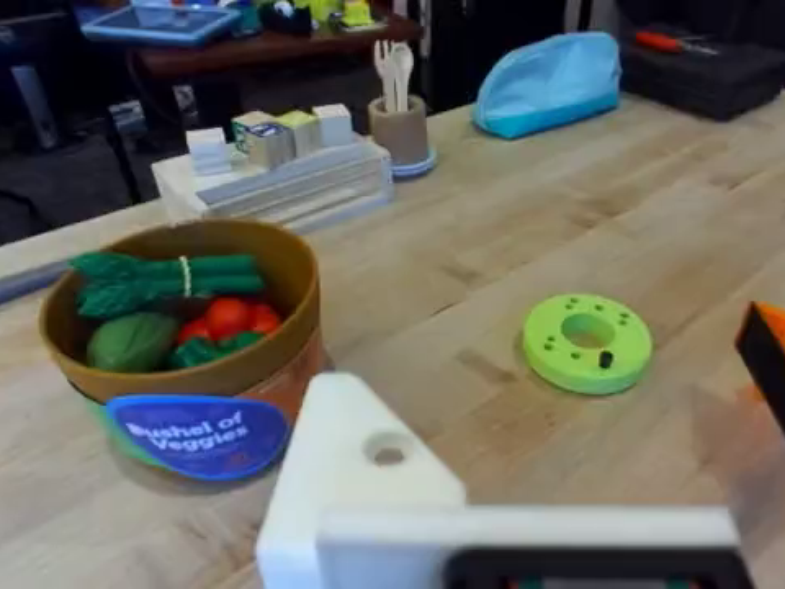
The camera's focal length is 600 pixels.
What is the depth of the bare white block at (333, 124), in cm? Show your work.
Real span ≈ 3.5 cm
Edges: (330, 105), (338, 144)
Apparent span = √((338 - 330)² + (144 - 105)²) = 40 px
Distance = focal length × real span / apparent span = 600 × 3.5 / 40 = 52.5 cm
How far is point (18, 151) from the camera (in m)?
2.681
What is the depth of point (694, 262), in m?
0.521
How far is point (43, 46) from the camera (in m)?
2.493
